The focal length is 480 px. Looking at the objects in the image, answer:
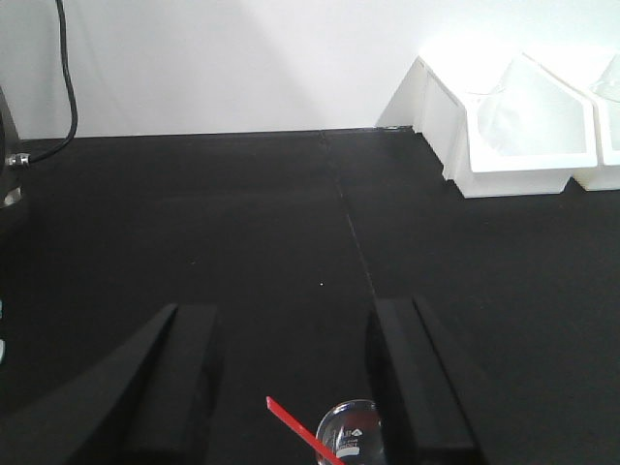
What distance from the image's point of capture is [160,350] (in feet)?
0.326

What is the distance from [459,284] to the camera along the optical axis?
1.590ft

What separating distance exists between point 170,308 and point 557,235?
0.543m

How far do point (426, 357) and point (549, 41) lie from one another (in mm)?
761

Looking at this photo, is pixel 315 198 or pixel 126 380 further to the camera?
pixel 315 198

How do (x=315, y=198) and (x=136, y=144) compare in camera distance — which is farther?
(x=136, y=144)

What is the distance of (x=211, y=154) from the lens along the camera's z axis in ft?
2.251

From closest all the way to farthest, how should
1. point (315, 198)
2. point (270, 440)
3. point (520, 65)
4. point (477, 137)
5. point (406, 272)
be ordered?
point (270, 440) < point (406, 272) < point (477, 137) < point (315, 198) < point (520, 65)

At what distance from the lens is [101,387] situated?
0.080 meters

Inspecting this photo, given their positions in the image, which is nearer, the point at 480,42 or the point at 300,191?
the point at 300,191

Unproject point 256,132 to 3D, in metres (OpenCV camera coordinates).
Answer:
(-0.066, -0.122, 0.741)

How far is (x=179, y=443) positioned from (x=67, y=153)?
27.23 inches

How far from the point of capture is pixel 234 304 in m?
0.458

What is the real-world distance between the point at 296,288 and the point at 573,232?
0.330 meters

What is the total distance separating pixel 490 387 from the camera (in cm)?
8.5

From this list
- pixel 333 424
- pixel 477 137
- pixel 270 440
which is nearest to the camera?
pixel 333 424

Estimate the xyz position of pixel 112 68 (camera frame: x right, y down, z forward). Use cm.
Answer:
(-25.6, -19.6, 66.5)

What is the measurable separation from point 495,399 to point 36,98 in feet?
2.438

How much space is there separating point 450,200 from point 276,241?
0.232 metres

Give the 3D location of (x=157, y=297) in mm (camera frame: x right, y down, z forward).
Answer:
(-136, 84, 463)

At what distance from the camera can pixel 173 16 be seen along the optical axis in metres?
0.635

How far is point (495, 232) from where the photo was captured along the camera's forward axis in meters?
0.551

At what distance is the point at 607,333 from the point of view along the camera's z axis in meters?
0.437
